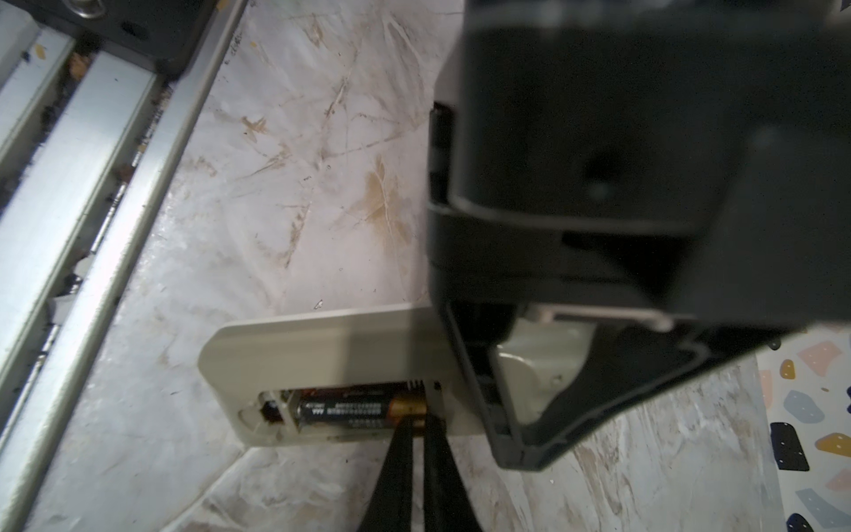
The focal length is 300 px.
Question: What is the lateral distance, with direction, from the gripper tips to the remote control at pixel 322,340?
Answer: Centering the tool tip on the remote control at pixel 322,340 calls for a sideways translation of 1.1 inches to the left.

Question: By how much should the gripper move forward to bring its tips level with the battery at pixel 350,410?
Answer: In the gripper's forward direction, the gap from the tips to the battery at pixel 350,410 measures 0.2 inches.

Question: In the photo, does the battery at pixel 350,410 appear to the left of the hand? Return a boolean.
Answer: true

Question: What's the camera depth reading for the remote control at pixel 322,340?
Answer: The range from the camera to the remote control at pixel 322,340 is 3.5 inches.

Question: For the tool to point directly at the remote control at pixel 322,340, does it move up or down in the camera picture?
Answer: Pointing the TCP at the remote control at pixel 322,340 means moving it in the image up.

